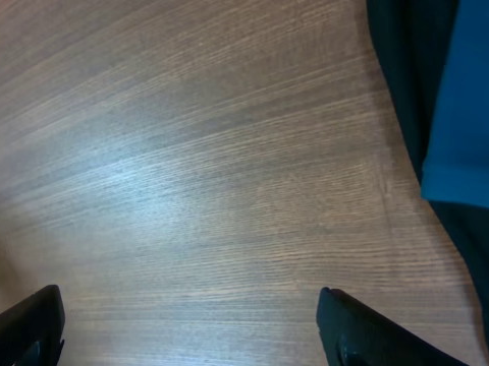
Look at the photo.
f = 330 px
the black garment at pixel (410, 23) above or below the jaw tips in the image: Above.
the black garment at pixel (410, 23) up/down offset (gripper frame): 7.6 centimeters up.
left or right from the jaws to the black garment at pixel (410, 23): Right.
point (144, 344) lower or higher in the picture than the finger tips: Lower.
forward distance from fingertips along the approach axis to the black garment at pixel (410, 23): 16.3 centimeters.
